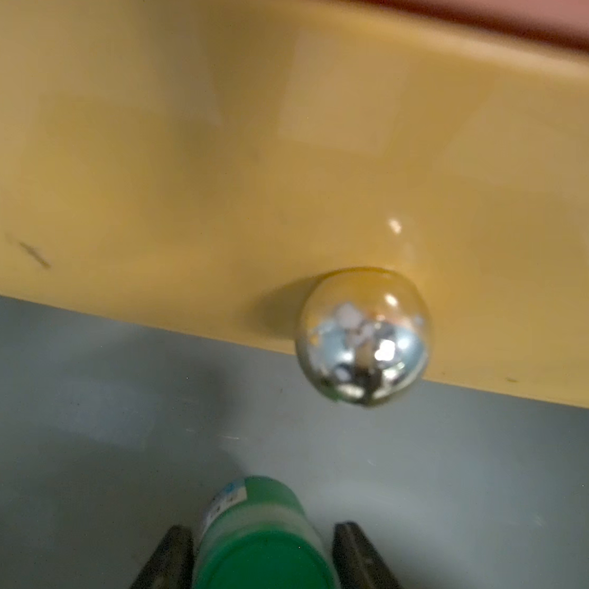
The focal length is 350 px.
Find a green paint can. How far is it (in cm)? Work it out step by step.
Pixel: (265, 577)
Edge pixels: (198, 549), (324, 549)
Size in pixels = 324 − 198 = 126 px
Real size ≈ 2.8 cm
Depth = focal length × real size / size in pixels = 350 × 2.8 / 126 = 7.8 cm
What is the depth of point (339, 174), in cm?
4.4
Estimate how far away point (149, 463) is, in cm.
18.1
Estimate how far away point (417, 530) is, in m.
0.181
